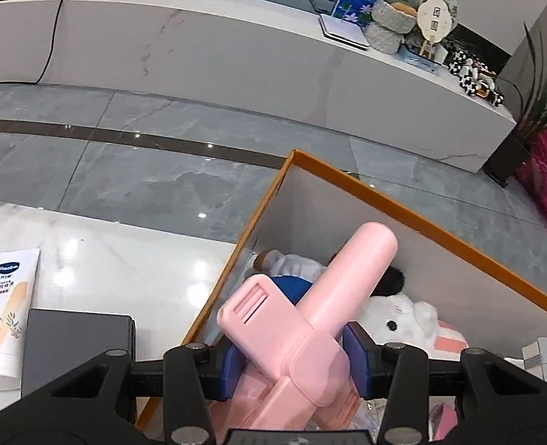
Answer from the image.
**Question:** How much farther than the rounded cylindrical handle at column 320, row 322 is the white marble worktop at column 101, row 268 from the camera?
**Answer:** 11.4cm

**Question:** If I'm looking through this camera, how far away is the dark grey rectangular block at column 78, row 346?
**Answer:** 18.4cm

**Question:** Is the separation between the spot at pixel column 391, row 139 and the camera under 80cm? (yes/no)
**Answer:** no

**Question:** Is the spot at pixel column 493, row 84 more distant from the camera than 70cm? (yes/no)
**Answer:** yes

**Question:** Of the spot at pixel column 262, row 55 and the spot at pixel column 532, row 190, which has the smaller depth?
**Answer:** the spot at pixel column 262, row 55

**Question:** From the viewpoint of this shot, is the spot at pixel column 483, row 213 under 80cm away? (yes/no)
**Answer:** no

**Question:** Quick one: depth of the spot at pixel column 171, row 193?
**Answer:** 83.9cm

